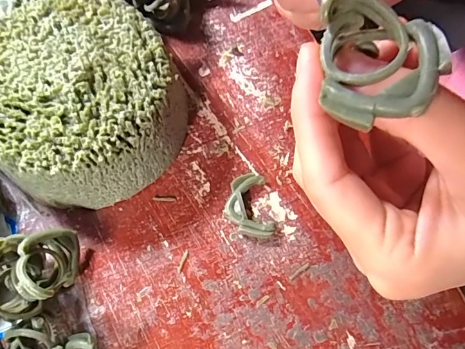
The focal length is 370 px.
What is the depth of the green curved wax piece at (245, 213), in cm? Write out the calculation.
Edge pixels: (251, 173), (251, 238)
True size ≈ 3.6 cm
Size in pixels = 238 - 173 = 65 px
Distance = focal length · true size / size in pixels = 370 · 3.6 / 65 = 20.5 cm
